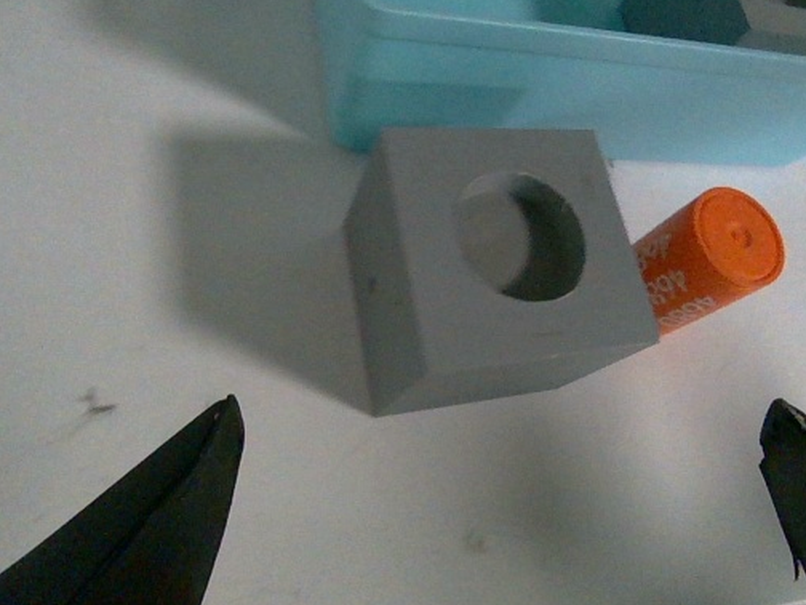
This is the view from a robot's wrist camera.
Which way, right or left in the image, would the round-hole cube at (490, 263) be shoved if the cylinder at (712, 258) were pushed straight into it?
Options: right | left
left
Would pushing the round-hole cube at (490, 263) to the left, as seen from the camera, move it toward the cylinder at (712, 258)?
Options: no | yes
no
